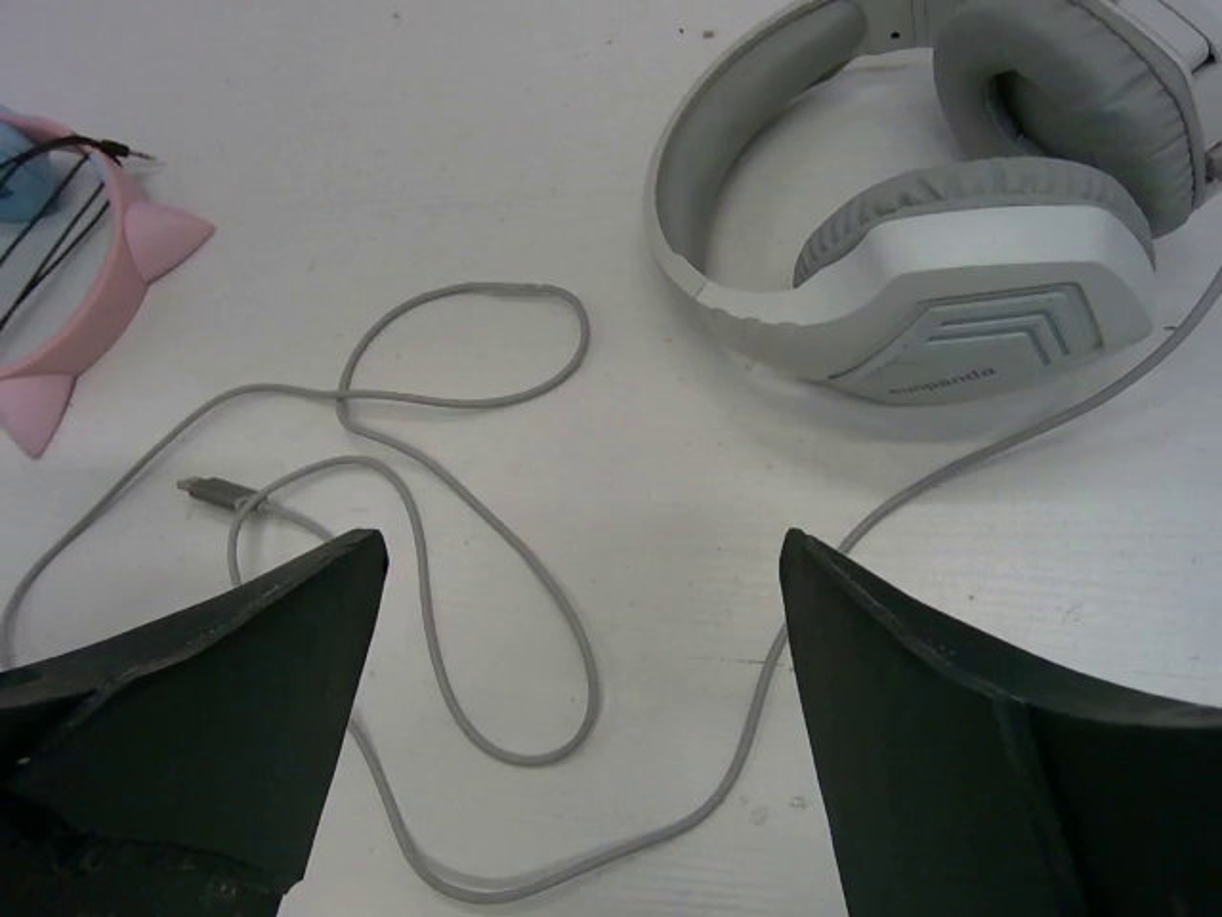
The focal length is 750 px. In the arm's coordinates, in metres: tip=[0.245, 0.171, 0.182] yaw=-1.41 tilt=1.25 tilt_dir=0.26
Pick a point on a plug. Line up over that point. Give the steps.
Plug: at (214, 493)
Spot straight below the gripper: (714, 650)
Gap right in the image ≈ -0.249 m
Gap up in the image ≈ 0.081 m
Image right, in the arm's axes = (cos(yaw), sin(yaw)) = (cos(-1.41), sin(-1.41)) = (0.160, -0.987)
Image up, in the arm's axes = (-sin(yaw), cos(yaw)) = (0.987, 0.160)
Move = gap right × image right + gap up × image up = -0.249 × (0.160, -0.987) + 0.081 × (0.987, 0.160) = (0.040, 0.259) m
Goal = tip + move = (0.245, 0.171) + (0.040, 0.259) = (0.285, 0.430) m
Distance to move = √(0.040² + 0.259²) = 0.262 m
Lined up before moving (within 0.02 m)? 0.262 ≥ 0.02, so no
